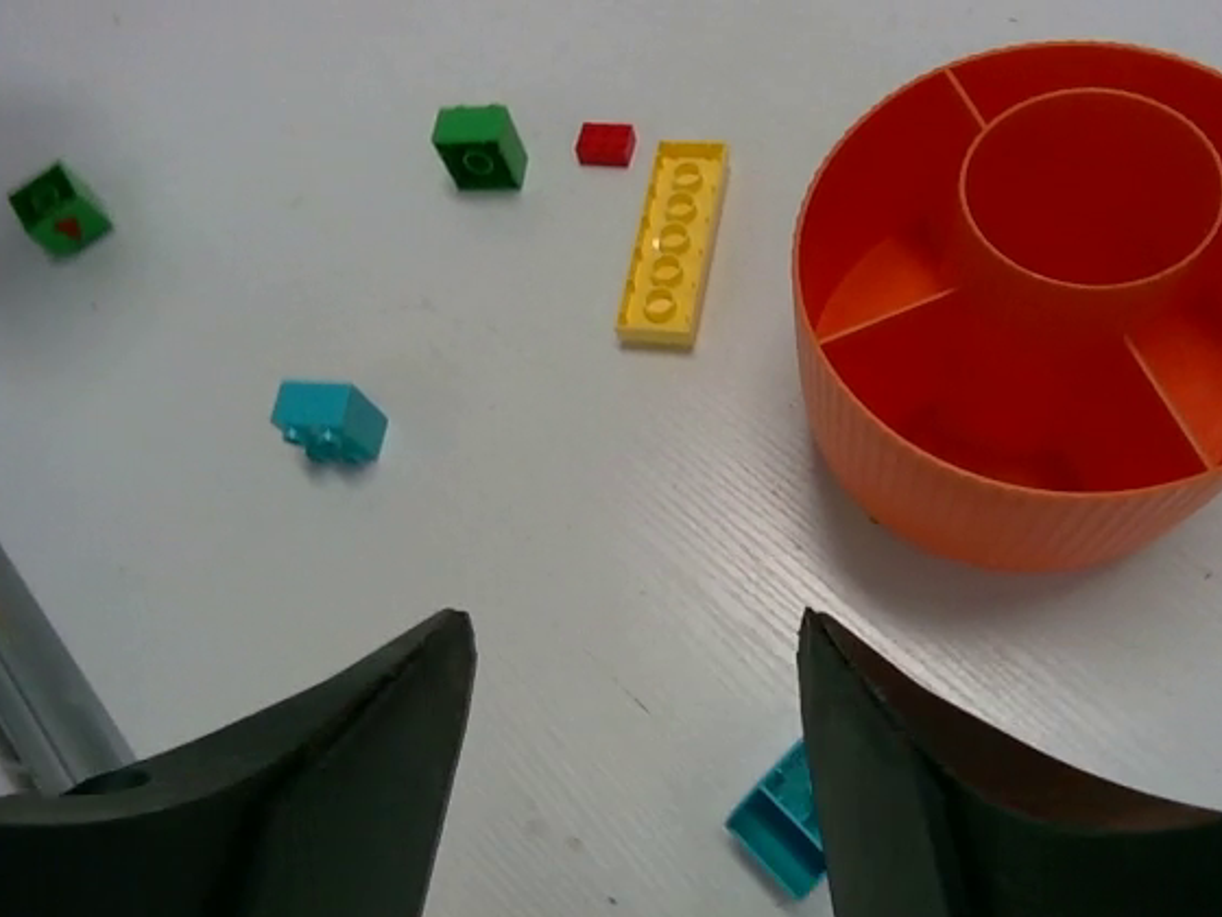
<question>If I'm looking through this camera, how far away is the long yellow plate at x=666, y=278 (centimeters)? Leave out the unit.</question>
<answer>34.9</answer>
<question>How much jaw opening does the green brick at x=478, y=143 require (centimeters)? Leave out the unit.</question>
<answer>3.8</answer>
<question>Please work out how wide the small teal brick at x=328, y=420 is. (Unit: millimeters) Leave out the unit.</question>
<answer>43</answer>
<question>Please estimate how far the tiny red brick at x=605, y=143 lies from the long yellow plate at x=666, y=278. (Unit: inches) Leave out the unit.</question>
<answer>3.3</answer>
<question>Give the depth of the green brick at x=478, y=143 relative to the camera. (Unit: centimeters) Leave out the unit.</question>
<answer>36.8</answer>
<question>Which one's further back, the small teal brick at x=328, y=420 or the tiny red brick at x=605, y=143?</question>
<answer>tiny red brick</answer>
